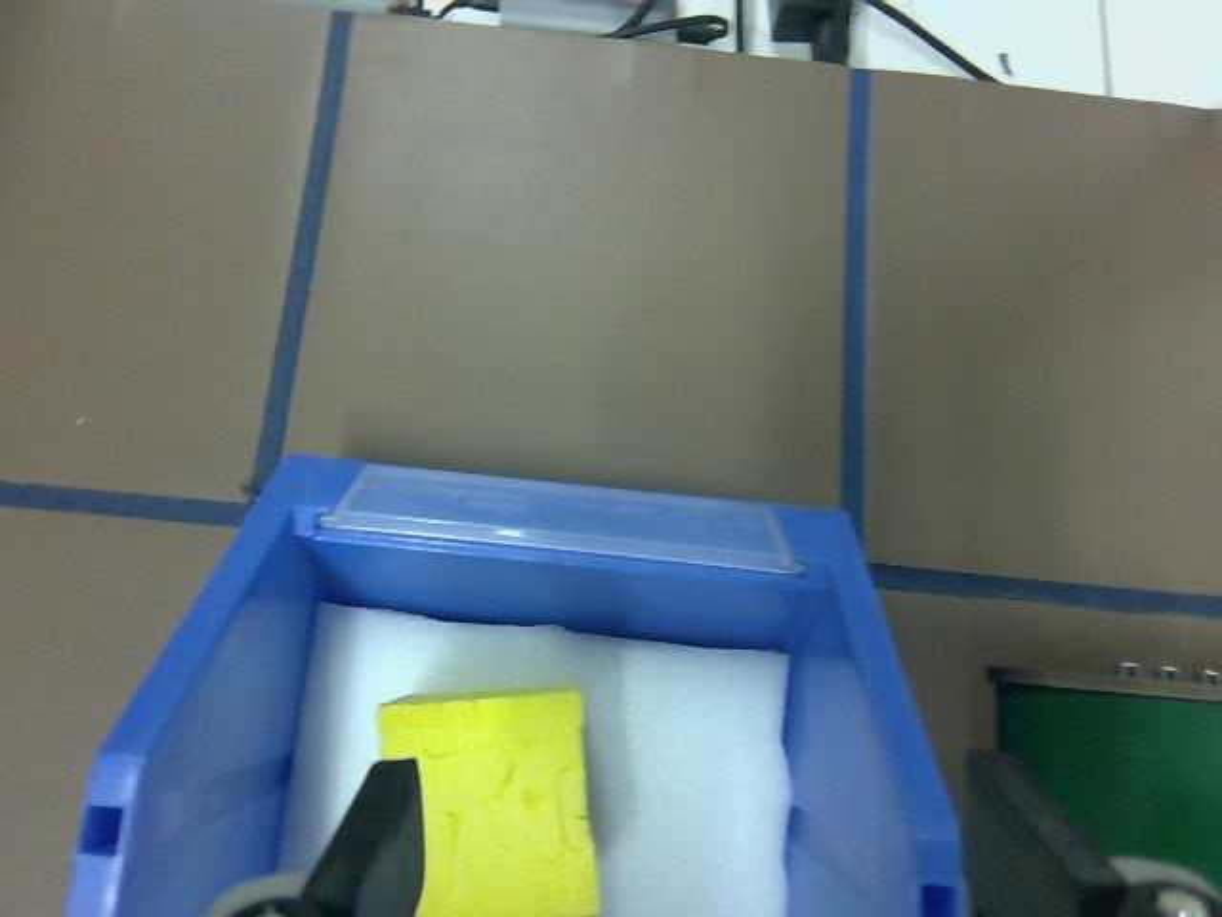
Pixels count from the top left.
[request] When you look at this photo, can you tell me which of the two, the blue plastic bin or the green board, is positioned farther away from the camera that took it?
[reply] the green board
